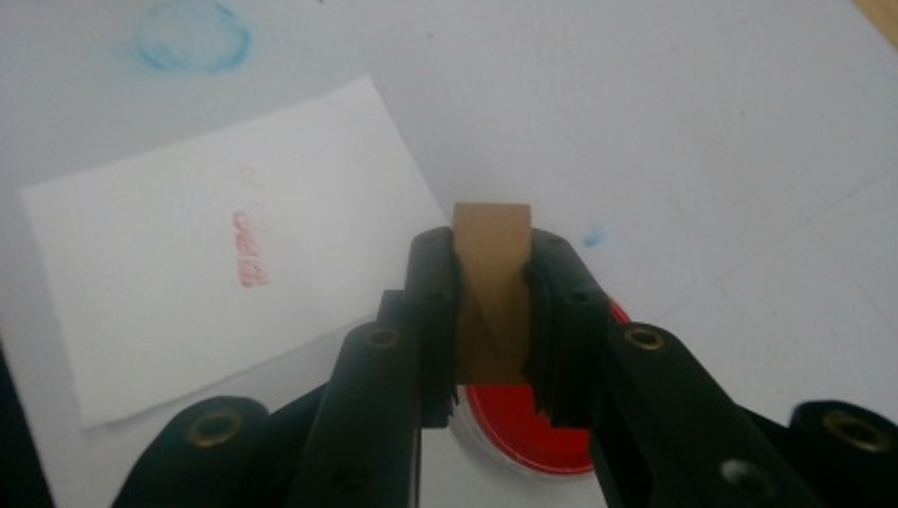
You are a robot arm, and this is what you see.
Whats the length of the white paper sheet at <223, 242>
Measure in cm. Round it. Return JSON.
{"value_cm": 15}

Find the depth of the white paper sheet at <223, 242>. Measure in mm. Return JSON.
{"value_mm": 186}

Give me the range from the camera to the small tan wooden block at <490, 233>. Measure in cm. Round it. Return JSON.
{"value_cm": 10}

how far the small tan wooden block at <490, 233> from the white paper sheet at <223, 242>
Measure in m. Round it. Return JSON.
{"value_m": 0.13}

